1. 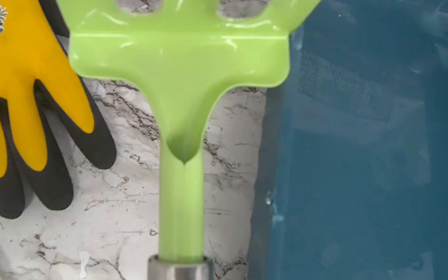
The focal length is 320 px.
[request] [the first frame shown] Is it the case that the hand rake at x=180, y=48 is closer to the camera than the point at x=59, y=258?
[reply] yep
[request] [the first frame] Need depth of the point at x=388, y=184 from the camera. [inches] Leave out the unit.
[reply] 10.6
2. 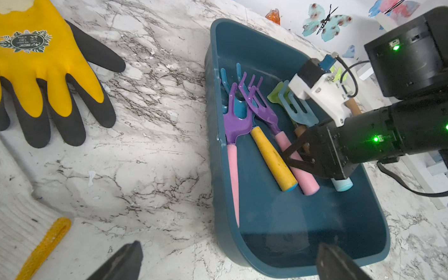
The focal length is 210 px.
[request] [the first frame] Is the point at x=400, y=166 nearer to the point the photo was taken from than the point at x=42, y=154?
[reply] nope
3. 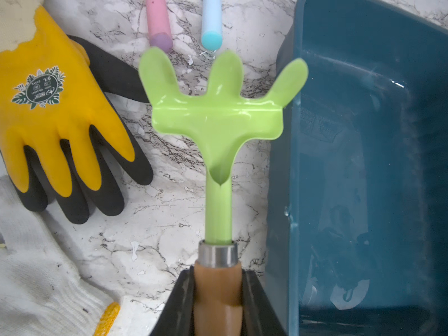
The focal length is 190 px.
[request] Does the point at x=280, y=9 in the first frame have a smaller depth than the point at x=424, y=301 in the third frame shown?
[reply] yep
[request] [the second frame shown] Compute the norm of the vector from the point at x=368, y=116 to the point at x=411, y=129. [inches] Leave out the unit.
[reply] 1.5
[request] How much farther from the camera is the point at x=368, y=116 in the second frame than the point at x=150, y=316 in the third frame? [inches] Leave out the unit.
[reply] 2.2
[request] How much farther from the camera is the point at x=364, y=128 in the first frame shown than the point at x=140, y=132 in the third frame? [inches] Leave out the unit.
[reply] 3.1
